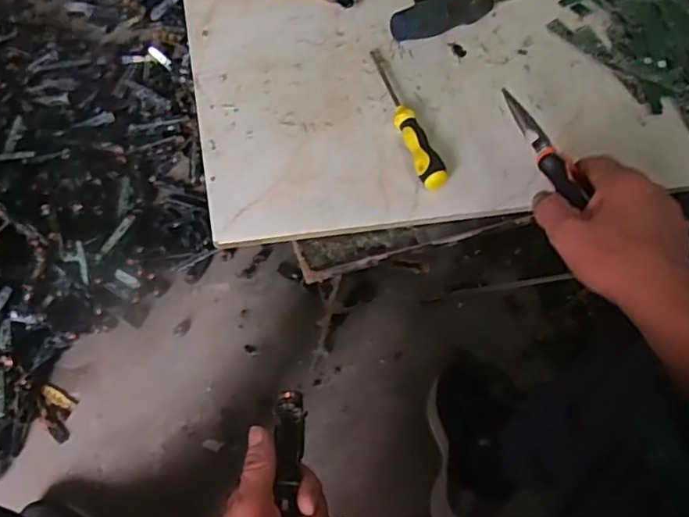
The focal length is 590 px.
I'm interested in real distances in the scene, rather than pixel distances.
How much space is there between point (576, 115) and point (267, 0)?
305 mm

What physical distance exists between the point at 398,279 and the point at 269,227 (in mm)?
518

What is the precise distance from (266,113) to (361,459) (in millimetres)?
506

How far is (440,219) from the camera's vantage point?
491 millimetres

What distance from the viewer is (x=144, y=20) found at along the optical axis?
1.13m

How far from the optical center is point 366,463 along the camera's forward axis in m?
0.80

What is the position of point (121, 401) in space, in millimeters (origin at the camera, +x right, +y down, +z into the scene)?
(-319, 205, 805)

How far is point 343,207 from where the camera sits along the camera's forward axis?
0.48 m

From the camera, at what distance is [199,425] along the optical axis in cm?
79.2

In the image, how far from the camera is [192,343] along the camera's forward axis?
33.77 inches

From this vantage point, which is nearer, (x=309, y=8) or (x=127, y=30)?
(x=309, y=8)

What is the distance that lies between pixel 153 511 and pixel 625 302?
650 mm

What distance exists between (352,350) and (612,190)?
21.15 inches

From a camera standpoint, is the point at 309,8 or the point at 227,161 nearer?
the point at 227,161

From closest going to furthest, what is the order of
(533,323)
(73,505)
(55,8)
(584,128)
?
(584,128) < (73,505) < (533,323) < (55,8)

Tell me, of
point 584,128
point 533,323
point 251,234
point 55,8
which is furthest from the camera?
point 55,8

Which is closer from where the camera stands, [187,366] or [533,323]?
[187,366]

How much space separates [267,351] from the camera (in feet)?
2.86

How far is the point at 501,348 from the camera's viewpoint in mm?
874

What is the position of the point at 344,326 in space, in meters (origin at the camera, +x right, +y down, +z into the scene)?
(-0.001, 0.106, 0.899)

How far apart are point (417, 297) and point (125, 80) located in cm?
62.5

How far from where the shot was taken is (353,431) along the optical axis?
823mm

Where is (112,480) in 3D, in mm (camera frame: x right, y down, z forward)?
(-315, 301, 752)
